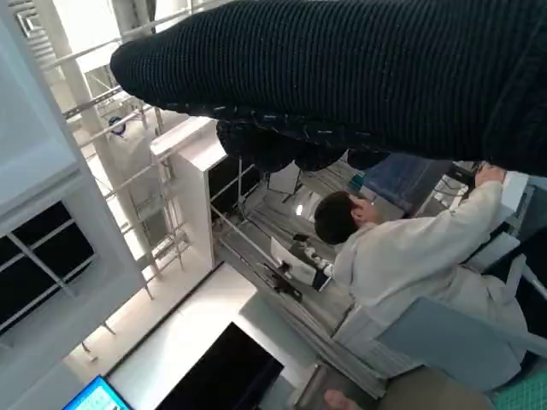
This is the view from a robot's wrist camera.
**Question:** What distance separates the spot at pixel (192, 98) from the spot at pixel (138, 59) in meters? Round it. Leave out the unit.
**Answer:** 0.02

**Question:** What distance separates the spot at pixel (188, 96) from the spot at pixel (344, 207) in meters? Round it. Leave out the unit.
**Answer:** 1.17

**Question:** What distance separates the spot at pixel (224, 41) from the spot at pixel (365, 299) in meters? Round it. Leave out the unit.
**Answer:** 1.12

